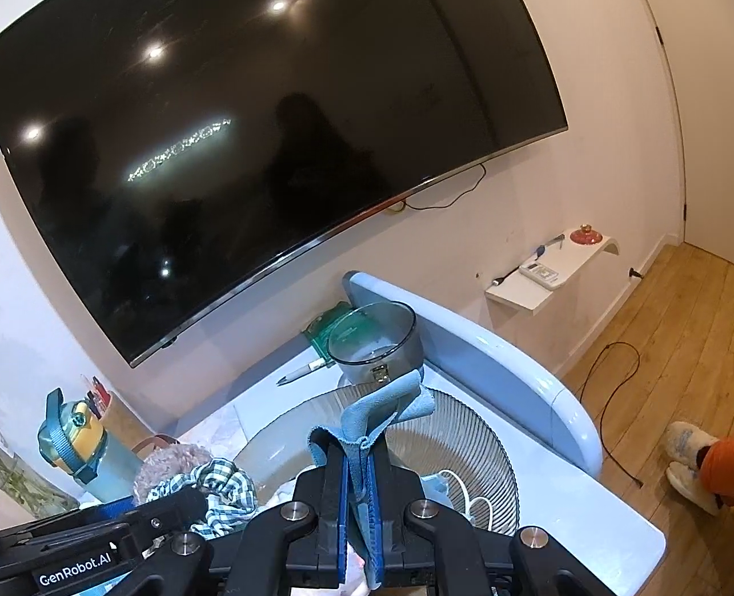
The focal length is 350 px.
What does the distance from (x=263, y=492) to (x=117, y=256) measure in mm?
322

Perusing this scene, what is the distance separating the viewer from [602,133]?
946 mm

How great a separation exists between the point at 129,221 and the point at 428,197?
20.34 inches

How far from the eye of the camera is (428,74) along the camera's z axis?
0.487 meters

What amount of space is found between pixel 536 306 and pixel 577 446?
52.5 cm

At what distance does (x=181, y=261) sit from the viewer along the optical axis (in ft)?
1.271

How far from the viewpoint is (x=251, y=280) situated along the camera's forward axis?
0.438m

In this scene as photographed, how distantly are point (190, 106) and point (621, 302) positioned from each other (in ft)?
5.607

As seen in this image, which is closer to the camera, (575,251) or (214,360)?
(214,360)

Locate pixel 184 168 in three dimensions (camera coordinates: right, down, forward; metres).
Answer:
(-0.213, -0.163, 0.363)

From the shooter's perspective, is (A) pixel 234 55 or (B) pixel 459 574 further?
(A) pixel 234 55

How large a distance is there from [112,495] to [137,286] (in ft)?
0.821

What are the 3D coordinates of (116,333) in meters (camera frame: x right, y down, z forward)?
(-0.314, 0.033, 0.360)

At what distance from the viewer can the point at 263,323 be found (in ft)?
1.876

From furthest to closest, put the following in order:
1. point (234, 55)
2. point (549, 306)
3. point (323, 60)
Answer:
point (549, 306) → point (323, 60) → point (234, 55)

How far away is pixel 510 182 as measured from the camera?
76.3cm

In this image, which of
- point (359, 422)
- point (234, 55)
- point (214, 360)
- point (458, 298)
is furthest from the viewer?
point (458, 298)

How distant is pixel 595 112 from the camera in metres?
0.900

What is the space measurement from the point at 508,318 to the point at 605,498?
2.314ft

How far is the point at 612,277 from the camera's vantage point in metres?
1.207

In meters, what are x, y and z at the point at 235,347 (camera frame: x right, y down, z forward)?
(-0.220, 0.079, 0.556)

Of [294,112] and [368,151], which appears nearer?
[294,112]

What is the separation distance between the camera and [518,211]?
802 millimetres
